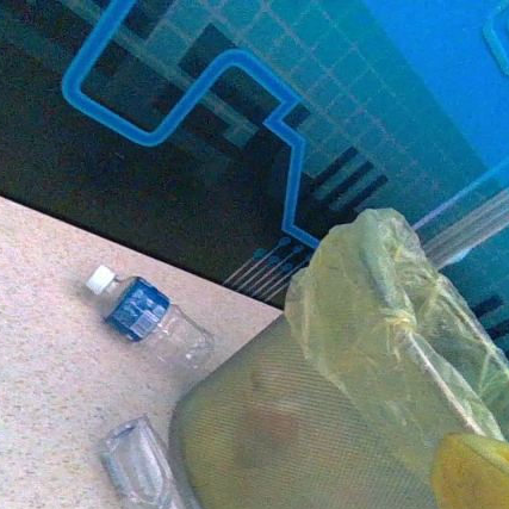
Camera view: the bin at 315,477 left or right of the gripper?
right
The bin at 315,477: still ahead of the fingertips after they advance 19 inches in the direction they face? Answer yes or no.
no
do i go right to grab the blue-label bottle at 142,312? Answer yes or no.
no
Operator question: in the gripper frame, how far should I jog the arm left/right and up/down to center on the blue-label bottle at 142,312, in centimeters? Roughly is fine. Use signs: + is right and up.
-7, -18
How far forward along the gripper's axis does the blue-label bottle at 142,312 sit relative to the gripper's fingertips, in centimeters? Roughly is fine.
37
